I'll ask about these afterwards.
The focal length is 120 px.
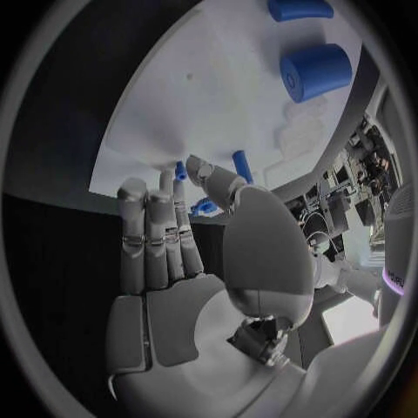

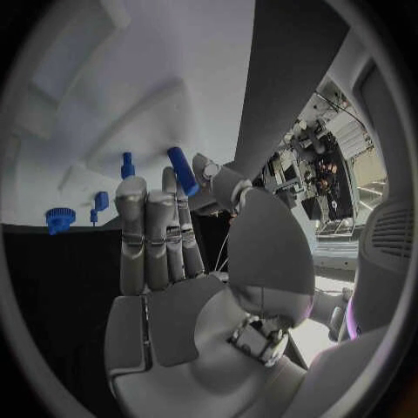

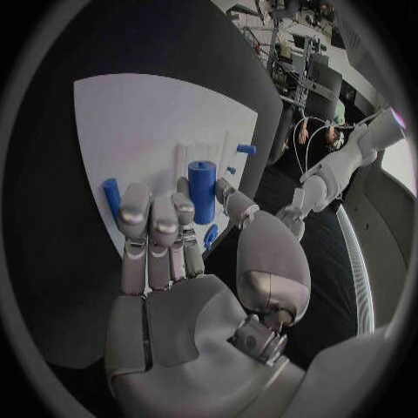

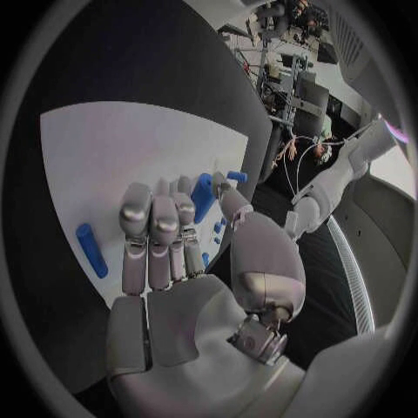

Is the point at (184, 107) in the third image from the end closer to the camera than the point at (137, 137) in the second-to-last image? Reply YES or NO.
YES.
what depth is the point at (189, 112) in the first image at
3.4 in.
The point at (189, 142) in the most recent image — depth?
5.7 in.
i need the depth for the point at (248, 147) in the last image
13.5 in.
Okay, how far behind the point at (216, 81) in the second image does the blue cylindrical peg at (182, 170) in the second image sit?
1.6 in.
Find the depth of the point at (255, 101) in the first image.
3.5 in.
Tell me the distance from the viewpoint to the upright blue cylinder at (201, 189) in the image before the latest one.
5.1 in.
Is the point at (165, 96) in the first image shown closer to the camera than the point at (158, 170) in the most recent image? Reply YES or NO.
YES.
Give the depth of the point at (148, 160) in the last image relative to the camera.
4.3 in.
